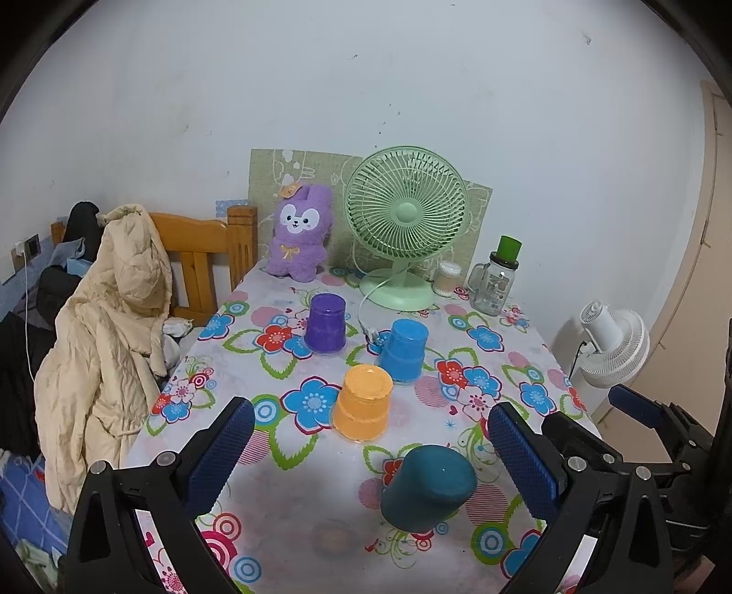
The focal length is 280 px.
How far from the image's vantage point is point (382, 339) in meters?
0.49

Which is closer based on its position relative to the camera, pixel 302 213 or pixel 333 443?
pixel 333 443

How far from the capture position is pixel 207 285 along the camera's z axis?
697mm

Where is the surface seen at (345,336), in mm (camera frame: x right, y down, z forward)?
(-40, 31, 482)

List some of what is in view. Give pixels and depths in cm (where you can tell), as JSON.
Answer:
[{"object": "purple cup", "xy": [326, 322], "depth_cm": 40.9}, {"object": "beige jacket", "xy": [105, 329]}, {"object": "orange cup", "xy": [364, 402], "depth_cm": 28.2}, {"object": "flowered tablecloth", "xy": [499, 365], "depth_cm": 48.1}, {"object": "cotton-swab tub", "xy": [447, 278], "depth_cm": 65.5}, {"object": "purple plush toy", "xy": [300, 233], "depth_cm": 57.3}]

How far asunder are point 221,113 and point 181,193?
0.24 m

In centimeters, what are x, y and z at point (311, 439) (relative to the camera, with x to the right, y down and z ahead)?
(-6.8, 14.3, 31.0)

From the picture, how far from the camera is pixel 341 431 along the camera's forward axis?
31.1 cm

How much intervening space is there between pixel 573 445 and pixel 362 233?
18.28 inches

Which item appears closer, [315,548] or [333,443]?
[315,548]

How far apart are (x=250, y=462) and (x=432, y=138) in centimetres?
70.1

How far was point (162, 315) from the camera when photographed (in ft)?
2.13

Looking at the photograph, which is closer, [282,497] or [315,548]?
[315,548]

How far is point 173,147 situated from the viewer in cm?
50.2

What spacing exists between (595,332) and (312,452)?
33.14 inches

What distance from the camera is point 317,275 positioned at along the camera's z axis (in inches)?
26.15

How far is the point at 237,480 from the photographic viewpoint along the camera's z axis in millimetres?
242

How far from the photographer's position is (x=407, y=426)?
348 millimetres
